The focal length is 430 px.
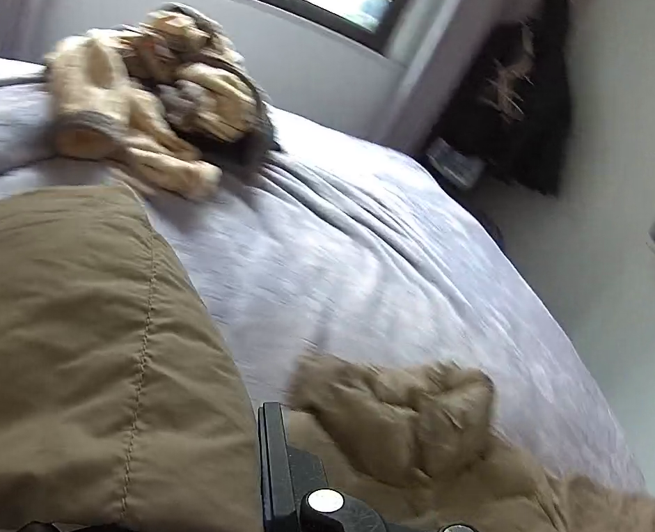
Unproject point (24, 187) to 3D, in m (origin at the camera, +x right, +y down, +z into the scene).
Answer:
(-0.421, -0.123, 0.493)

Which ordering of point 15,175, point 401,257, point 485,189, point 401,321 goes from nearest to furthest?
point 15,175, point 401,321, point 401,257, point 485,189

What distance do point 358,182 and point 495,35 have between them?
128.7 centimetres

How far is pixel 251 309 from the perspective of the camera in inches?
20.15

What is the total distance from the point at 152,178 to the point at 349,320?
37.3cm

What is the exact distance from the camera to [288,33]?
1.575 m

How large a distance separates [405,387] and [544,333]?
58.6 cm

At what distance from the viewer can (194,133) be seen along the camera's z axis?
28.51 inches

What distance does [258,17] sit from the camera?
150.5 cm

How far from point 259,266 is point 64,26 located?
1.459 meters

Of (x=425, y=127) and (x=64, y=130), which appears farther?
(x=425, y=127)

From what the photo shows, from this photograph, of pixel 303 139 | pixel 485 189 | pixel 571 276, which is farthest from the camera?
pixel 485 189

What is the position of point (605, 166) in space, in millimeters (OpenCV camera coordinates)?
(1194, -438, 1516)

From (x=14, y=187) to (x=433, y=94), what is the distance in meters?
1.713

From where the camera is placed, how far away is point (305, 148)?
1141 mm

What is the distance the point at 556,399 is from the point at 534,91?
4.698ft

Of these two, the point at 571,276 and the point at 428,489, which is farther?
the point at 571,276

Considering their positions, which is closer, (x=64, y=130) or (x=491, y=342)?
(x=64, y=130)

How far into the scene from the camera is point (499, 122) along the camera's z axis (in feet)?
5.708

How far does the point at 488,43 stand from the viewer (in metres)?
1.719

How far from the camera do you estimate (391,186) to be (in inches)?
49.24

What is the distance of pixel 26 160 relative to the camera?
0.515m

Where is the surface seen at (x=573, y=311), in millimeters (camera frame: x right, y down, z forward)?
(1032, 160, 1579)
